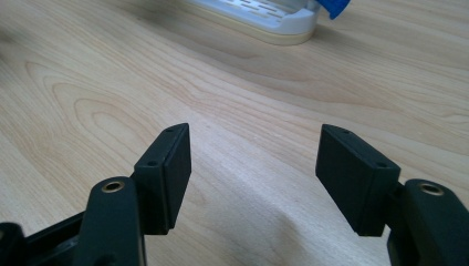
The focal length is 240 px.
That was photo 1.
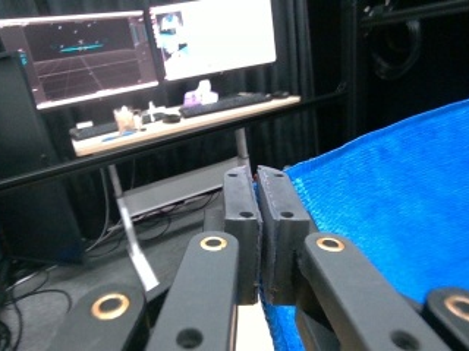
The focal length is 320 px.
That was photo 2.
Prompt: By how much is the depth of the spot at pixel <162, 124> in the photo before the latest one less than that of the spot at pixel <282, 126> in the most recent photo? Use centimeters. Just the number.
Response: 234.2

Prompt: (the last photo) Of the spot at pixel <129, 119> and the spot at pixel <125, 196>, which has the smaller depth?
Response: spot at pixel <129, 119>

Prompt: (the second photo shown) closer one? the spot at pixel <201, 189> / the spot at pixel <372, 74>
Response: spot at pixel <372, 74>

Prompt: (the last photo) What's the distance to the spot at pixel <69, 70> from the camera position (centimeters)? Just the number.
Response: 133.6

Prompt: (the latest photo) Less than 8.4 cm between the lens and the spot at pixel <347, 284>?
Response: yes

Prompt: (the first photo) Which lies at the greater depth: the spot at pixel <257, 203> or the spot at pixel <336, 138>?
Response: spot at pixel <257, 203>

